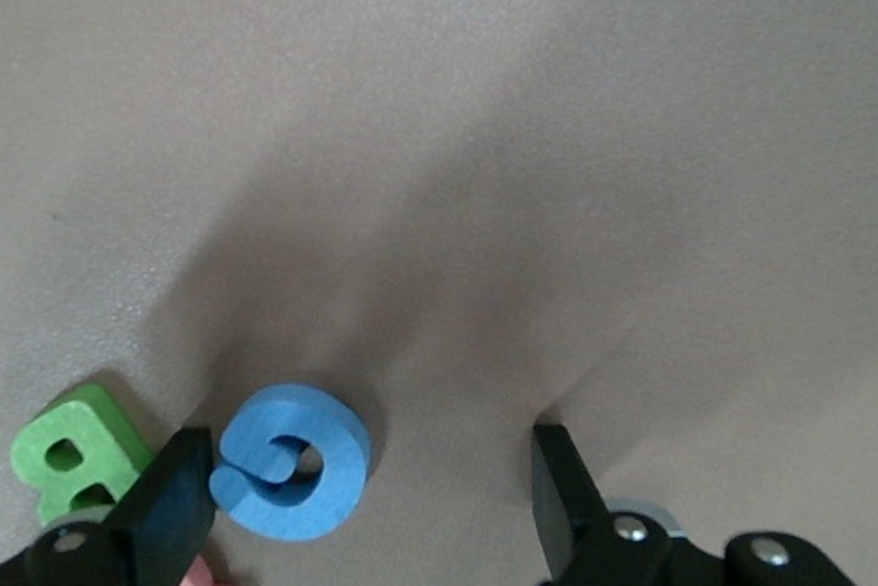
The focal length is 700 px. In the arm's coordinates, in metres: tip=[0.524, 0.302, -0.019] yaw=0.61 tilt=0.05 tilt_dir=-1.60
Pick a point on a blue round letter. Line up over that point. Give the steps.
Blue round letter: at (292, 463)
Spot straight below the gripper: (370, 447)
Gap right in the picture ≈ -0.014 m
Gap up in the picture ≈ 0.008 m, after correcting for the viewing angle (in raw pixels, the point is below the landing spot)
Picture right, in the arm's axes = (cos(yaw), sin(yaw)) = (cos(0.61), sin(0.61)) = (0.820, 0.573)
Picture up, in the arm's axes = (-sin(yaw), cos(yaw)) = (-0.573, 0.820)
Move = gap right × picture right + gap up × picture up = -0.014 × (0.820, 0.573) + 0.008 × (-0.573, 0.820) = (-0.016, -0.001) m
New position = tip + move = (0.524, 0.302) + (-0.016, -0.001) = (0.508, 0.301) m
Length of the move = √((-0.016)² + (-0.001)²) = 0.016 m
Lined up before moving (within 0.02 m)? 0.016 < 0.02, so yes
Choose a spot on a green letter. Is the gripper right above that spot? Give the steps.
Green letter: at (72, 452)
Spot straight below the gripper: (370, 447)
Gap right in the picture ≈ -0.061 m
Gap up in the picture ≈ 0.009 m
Picture right, in the arm's axes = (cos(yaw), sin(yaw)) = (cos(0.61), sin(0.61)) = (0.820, 0.573)
Picture up, in the arm's axes = (-sin(yaw), cos(yaw)) = (-0.573, 0.820)
Move = gap right × picture right + gap up × picture up = -0.061 × (0.820, 0.573) + 0.009 × (-0.573, 0.820) = (-0.055, -0.028) m
New position = tip + move = (0.524, 0.302) + (-0.055, -0.028) = (0.469, 0.274) m
Length of the move = √((-0.055)² + (-0.028)²) = 0.062 m
Lined up (within 0.02 m)? 0.062 ≥ 0.02, so no
